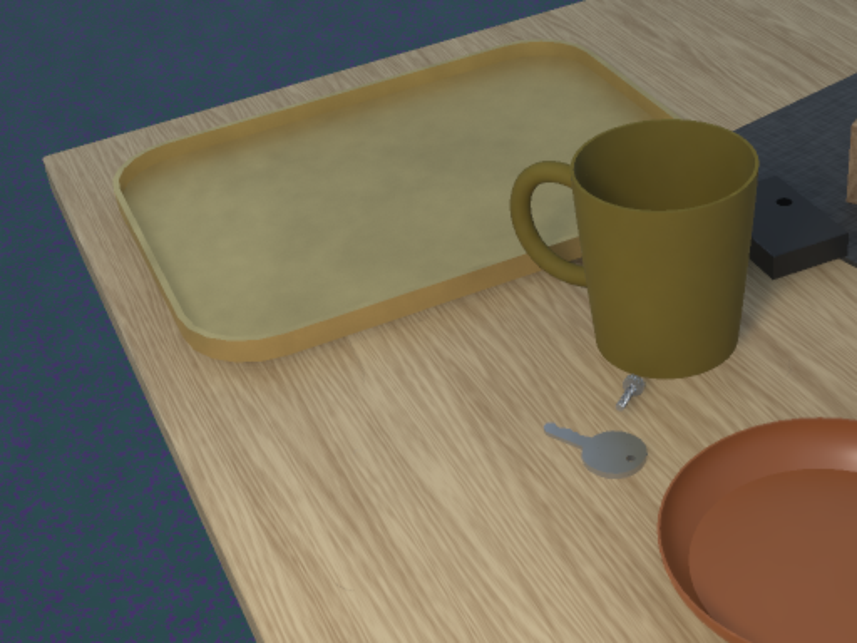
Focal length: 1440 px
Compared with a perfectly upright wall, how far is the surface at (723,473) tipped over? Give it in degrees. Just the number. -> 40
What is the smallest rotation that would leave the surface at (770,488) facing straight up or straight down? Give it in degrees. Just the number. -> 0
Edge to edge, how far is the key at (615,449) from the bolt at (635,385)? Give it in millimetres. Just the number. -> 13
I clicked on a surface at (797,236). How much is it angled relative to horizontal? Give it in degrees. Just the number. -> 0
